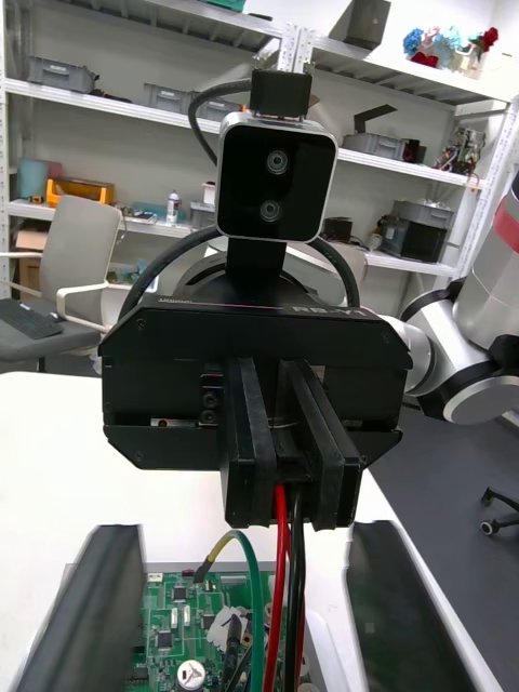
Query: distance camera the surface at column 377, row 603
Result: ~80mm
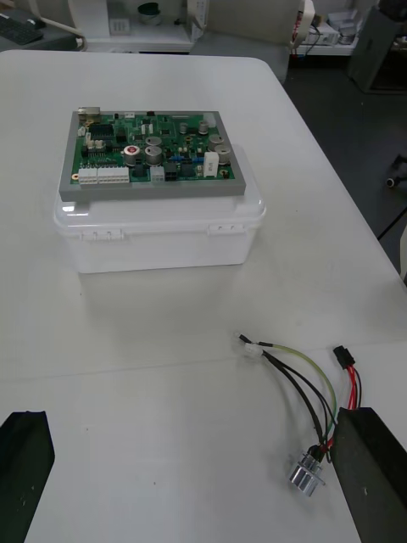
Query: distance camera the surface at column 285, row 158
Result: ~672mm
